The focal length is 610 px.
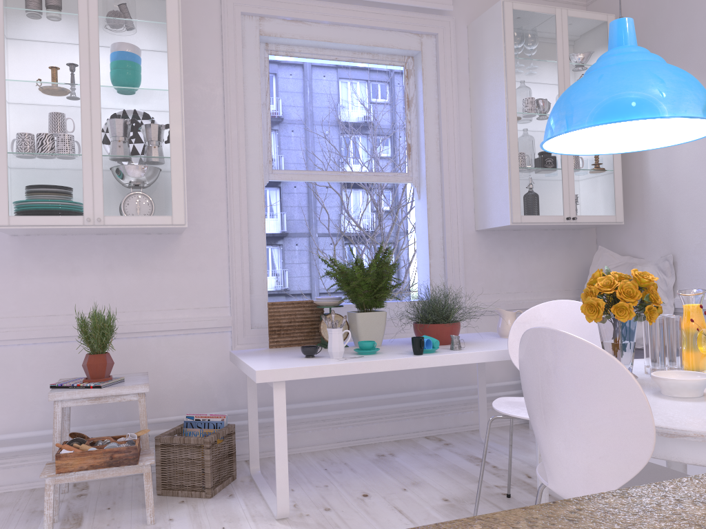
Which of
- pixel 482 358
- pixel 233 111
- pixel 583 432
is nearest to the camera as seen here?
pixel 583 432

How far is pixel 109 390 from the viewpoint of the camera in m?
2.61

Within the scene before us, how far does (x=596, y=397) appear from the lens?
1290mm

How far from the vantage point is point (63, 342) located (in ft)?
10.1

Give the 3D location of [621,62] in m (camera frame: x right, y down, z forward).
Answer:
(0.86, -0.65, 1.96)

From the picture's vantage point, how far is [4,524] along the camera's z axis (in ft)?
8.27

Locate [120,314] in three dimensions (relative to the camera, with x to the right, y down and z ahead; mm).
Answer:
(-1203, 259, 3170)

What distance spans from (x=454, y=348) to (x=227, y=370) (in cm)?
129

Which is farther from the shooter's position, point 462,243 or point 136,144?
point 462,243

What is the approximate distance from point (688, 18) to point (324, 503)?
3.25 metres

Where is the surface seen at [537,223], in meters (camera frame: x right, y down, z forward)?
(1.08, -0.24, 3.58)

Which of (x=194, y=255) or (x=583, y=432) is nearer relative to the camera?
(x=583, y=432)

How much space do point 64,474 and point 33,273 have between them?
1135 millimetres

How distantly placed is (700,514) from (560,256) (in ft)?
13.0

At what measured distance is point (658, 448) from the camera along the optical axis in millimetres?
1336

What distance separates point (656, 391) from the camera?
1.68 m

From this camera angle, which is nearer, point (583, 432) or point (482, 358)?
point (583, 432)

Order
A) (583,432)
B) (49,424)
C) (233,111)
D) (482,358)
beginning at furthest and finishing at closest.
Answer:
(233,111), (49,424), (482,358), (583,432)

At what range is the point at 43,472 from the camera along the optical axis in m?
2.38

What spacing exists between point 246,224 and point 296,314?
2.02ft

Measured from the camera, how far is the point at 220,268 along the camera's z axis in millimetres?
3348

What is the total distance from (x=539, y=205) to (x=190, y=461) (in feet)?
7.71

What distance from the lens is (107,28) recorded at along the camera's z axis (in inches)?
111
